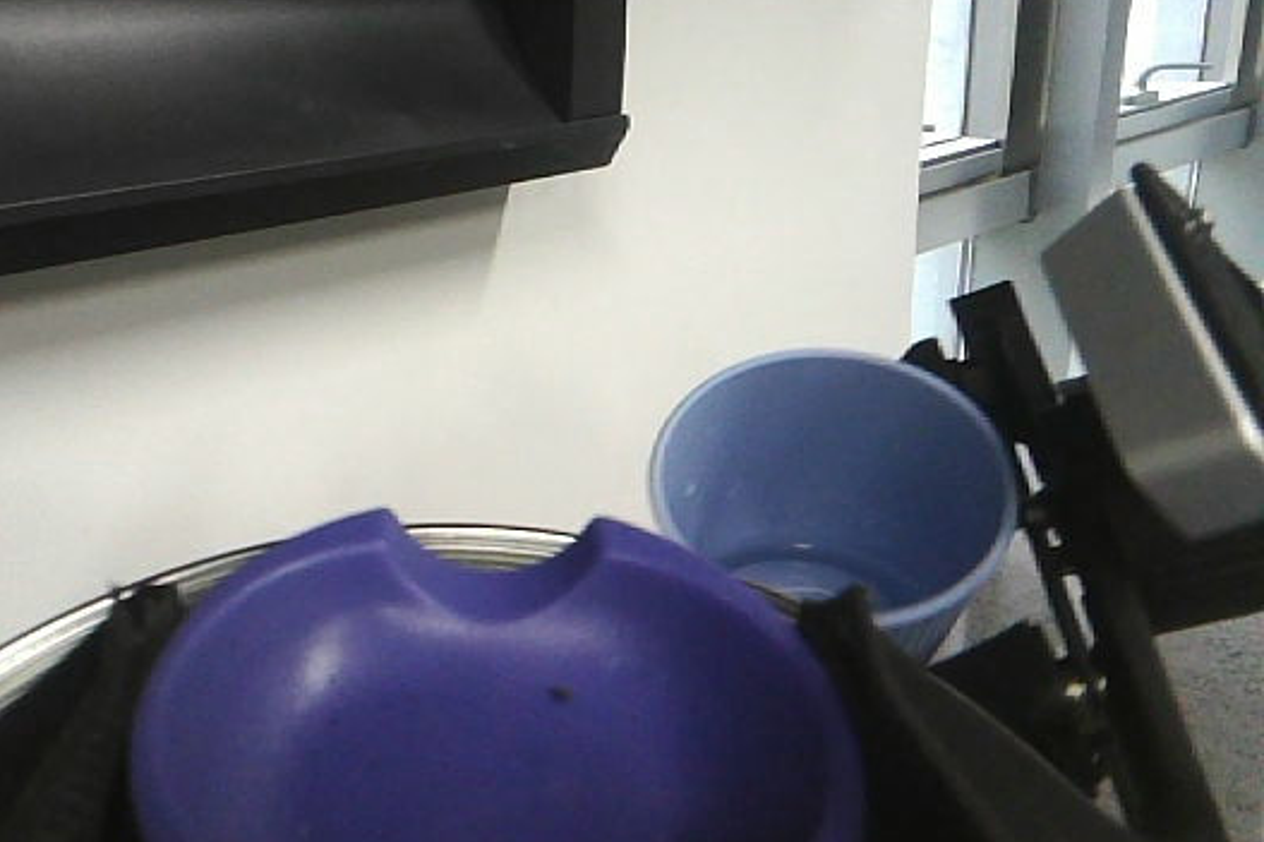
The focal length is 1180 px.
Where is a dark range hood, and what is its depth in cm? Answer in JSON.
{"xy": [135, 32], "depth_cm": 40.2}
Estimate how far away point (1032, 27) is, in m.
1.563
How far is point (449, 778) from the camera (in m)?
0.087
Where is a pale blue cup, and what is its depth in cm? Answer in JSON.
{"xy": [833, 476], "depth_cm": 34.0}
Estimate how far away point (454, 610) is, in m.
0.098
